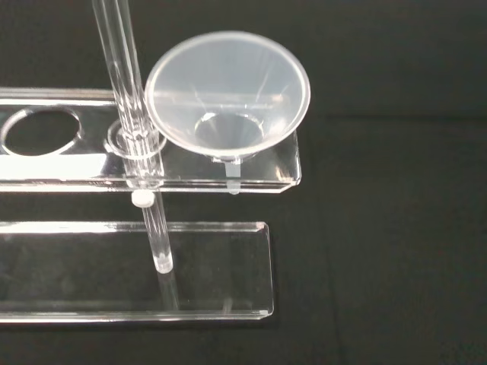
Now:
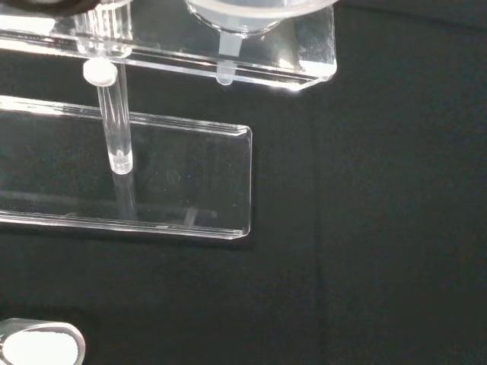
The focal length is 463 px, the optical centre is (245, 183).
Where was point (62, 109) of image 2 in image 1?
[116, 226]
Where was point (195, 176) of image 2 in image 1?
[224, 268]
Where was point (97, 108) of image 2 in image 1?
[143, 223]
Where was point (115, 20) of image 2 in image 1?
[151, 164]
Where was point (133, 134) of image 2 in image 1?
[172, 239]
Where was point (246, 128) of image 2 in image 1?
[263, 224]
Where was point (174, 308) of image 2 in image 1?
out of view
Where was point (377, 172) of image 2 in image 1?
[381, 248]
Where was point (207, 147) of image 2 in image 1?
[232, 243]
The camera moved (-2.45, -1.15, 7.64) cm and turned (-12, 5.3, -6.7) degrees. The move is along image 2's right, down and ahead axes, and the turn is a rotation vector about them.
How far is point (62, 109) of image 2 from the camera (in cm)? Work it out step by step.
Same point in image 1: (116, 226)
Lens distortion: small
Corrected for the turn = (116, 226) rotated by (12, -5.3, 6.7) degrees = (69, 110)
Shift in x = 69 − 62 = 7 px, too small to triangulate
Depth ≈ 36.3 cm
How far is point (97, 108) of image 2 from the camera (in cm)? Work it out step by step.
Same point in image 1: (143, 223)
Lens distortion: small
Corrected for the turn = (143, 223) rotated by (12, -5.3, 6.7) degrees = (98, 110)
Shift in y = 110 − 108 = 2 px, too small to triangulate
Depth ≈ 37.1 cm
